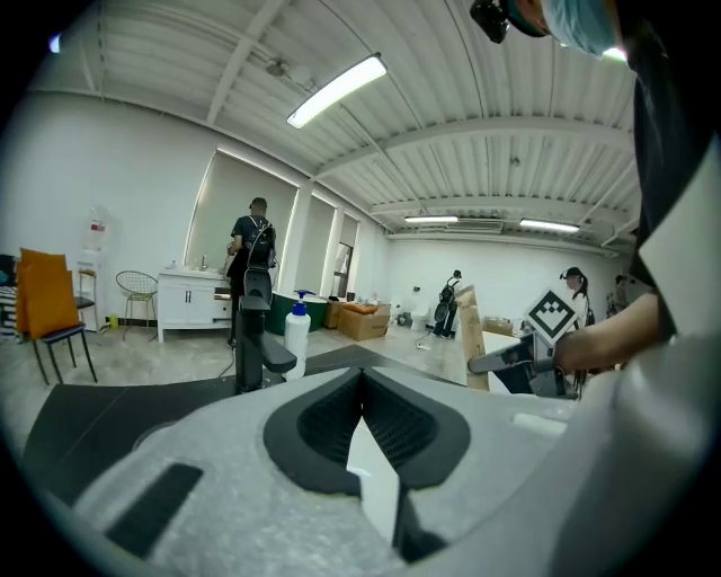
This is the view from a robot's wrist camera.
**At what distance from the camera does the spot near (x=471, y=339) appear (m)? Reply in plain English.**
Maybe 0.27 meters.

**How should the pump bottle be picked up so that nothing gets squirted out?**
Grip its body, not the pump

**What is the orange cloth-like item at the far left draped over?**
A chair

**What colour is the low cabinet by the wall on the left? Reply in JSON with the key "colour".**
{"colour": "white"}

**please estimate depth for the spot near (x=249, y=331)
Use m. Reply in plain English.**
The camera is 0.27 meters from the spot near (x=249, y=331).

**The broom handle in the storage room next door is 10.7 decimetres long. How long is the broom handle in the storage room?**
10.7 decimetres

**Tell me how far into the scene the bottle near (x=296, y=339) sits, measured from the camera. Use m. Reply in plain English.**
The bottle near (x=296, y=339) sits about 0.34 meters away.

